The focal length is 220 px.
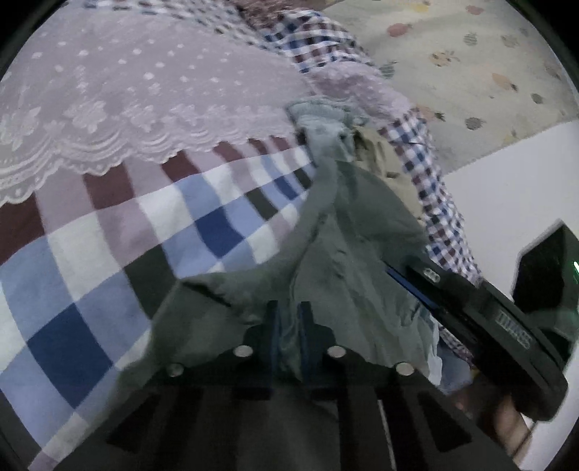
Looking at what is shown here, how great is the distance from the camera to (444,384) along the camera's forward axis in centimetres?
67.4

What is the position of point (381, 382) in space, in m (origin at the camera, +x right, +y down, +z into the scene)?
(0.033, 0.044, 0.061)

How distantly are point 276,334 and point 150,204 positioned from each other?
0.08 metres

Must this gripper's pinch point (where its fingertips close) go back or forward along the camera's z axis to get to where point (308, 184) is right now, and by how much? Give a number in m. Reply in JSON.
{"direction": "forward", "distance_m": 0.102}

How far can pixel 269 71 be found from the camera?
0.943ft

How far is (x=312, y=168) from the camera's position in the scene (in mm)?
255

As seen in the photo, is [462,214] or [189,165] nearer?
[189,165]

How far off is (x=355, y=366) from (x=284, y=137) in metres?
0.24

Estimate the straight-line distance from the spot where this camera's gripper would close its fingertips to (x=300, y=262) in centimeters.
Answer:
3.5

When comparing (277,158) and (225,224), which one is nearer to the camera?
(225,224)

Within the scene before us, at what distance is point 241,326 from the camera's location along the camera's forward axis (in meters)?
0.10

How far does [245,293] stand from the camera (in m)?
0.11

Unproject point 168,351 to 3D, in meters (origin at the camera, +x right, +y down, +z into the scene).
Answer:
(-0.046, 0.040, 0.074)

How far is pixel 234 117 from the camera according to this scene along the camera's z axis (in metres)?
0.17

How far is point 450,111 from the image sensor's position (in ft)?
2.20

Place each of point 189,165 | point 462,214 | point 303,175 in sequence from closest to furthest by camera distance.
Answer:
point 189,165 < point 303,175 < point 462,214

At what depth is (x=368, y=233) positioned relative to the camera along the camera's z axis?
246 millimetres

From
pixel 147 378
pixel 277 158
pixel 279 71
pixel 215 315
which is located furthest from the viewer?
pixel 279 71

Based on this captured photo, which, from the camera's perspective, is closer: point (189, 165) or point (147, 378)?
point (147, 378)

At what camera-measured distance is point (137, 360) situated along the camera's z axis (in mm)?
61

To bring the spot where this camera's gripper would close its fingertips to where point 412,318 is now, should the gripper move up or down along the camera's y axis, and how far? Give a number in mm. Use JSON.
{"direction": "down", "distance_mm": 82}

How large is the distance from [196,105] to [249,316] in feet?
0.53

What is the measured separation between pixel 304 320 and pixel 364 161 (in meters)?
0.29

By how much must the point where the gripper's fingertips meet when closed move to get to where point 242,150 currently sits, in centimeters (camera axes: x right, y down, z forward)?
(-3.4, -11.6, 3.4)

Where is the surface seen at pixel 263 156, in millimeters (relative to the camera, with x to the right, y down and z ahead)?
(-19, -84, 186)

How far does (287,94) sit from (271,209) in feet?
0.87

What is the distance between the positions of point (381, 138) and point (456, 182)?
82.7 centimetres
